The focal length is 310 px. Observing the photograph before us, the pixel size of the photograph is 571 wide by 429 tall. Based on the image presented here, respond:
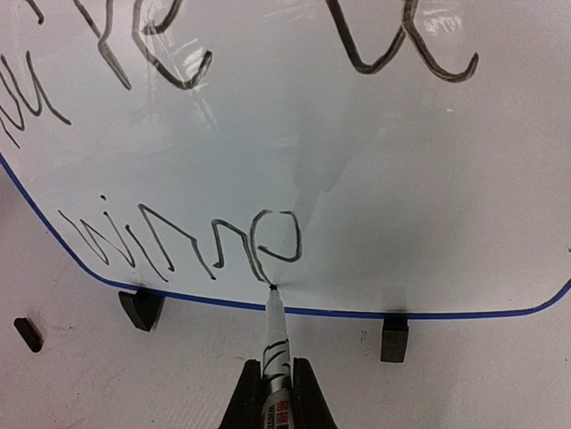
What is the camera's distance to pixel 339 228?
111mm

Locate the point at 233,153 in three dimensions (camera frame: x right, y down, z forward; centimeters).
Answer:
(-1.5, -2.0, 9.6)

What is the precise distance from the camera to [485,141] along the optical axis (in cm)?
7.4

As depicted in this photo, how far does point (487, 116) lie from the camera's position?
68 millimetres

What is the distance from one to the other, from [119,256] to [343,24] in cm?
16.1

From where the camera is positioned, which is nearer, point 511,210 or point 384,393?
point 511,210

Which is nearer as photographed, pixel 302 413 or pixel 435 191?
pixel 302 413

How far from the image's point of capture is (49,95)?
8.8cm

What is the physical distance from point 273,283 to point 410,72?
111 mm

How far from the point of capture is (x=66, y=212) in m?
0.141

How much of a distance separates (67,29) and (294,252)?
119mm

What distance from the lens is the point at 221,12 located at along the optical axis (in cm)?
6.4

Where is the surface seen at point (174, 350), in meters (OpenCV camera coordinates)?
(-0.068, 0.086, 0.179)

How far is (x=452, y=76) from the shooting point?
0.210ft

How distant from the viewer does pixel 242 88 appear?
0.079 metres

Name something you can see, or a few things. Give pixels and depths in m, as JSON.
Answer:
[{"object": "whiteboard", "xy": [375, 197], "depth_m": 0.097}, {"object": "marker", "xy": [275, 332], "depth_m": 0.110}]

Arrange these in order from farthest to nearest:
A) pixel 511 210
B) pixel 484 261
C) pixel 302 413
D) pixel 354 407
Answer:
1. pixel 354 407
2. pixel 484 261
3. pixel 511 210
4. pixel 302 413
